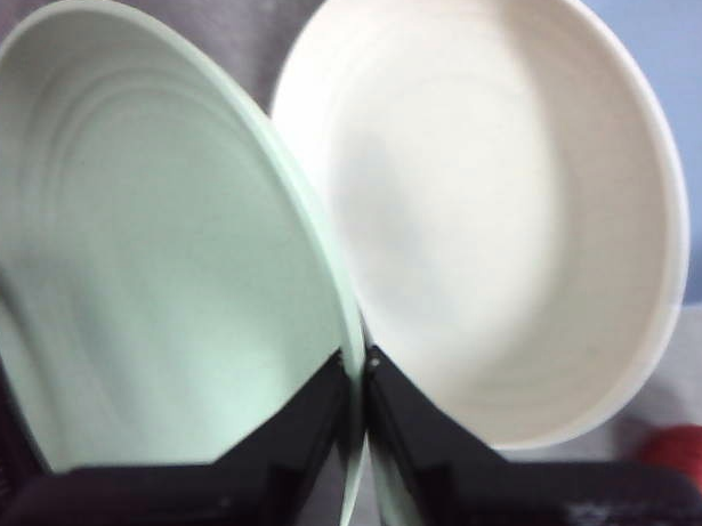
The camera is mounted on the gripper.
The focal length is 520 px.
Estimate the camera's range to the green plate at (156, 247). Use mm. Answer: 183mm
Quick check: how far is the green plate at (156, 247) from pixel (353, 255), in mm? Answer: 102mm
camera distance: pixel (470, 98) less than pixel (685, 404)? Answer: Yep
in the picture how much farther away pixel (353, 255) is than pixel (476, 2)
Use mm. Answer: 56mm
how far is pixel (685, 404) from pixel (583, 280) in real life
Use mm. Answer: 225mm
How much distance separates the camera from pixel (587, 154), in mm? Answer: 220mm
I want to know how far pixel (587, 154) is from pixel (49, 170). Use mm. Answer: 215mm
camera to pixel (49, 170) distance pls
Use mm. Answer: 197mm
